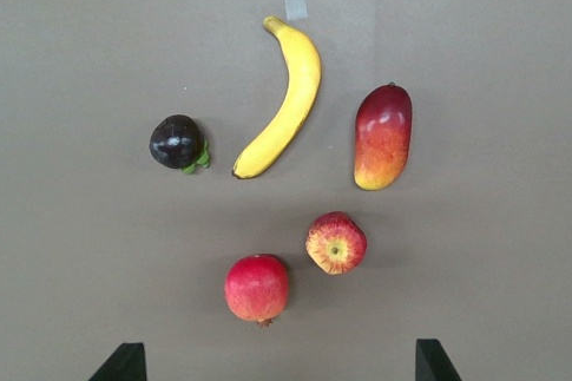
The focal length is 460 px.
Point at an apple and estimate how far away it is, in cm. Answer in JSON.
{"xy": [337, 241], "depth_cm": 51.4}
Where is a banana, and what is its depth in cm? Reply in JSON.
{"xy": [302, 93], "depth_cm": 50.8}
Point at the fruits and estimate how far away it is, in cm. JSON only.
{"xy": [257, 288], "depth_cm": 52.4}
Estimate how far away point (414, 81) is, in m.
0.538
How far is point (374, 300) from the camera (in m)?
0.588
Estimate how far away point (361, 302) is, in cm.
58.9
